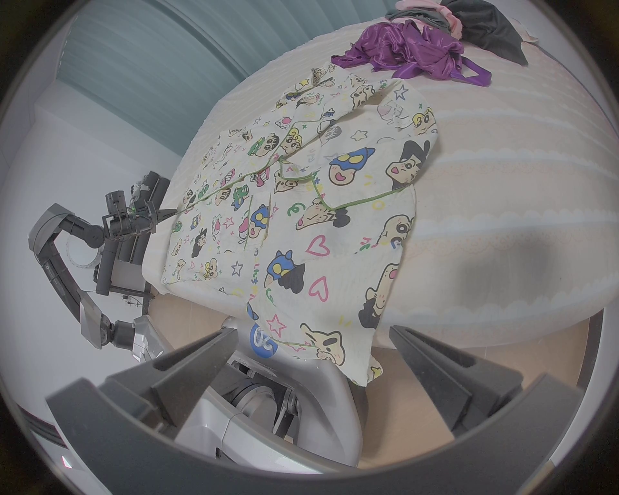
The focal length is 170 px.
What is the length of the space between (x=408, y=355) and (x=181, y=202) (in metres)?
0.67

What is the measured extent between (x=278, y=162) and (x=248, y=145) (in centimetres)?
16.1

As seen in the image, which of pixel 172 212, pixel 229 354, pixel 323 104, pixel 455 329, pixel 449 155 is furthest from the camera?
pixel 172 212

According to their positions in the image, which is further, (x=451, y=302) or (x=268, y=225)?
(x=268, y=225)

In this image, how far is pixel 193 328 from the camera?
40.04 inches

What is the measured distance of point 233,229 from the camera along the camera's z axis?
10.05 inches

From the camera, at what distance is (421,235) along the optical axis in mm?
129

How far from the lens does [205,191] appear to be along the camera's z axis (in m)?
0.38

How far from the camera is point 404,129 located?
15.6 cm

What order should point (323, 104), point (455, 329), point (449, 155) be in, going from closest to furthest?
point (455, 329) < point (449, 155) < point (323, 104)

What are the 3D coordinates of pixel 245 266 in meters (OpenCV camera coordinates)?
(-0.086, 0.026, 0.217)

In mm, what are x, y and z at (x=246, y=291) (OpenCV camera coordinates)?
(-81, 57, 205)

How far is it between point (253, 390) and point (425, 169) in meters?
0.38

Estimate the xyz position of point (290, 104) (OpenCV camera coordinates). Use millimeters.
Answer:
(-41, -317, 300)

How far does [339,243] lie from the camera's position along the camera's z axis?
154mm

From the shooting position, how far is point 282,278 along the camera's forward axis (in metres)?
0.18

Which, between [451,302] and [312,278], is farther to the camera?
[312,278]

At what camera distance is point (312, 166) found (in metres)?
0.21

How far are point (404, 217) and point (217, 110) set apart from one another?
1.33 m

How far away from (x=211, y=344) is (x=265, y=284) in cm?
12.4

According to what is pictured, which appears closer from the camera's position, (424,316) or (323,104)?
(424,316)

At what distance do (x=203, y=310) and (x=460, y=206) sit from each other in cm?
133.2

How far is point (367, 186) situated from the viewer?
0.15 metres
